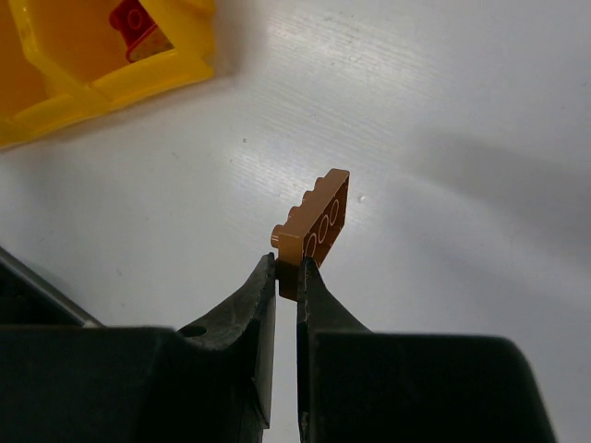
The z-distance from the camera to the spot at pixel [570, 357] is 0.24m.
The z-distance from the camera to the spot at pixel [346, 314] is 0.09m.
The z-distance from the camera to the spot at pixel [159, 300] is 0.39m.
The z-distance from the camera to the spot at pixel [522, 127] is 0.22m.
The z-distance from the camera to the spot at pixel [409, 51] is 0.24m.
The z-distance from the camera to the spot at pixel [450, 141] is 0.24m.
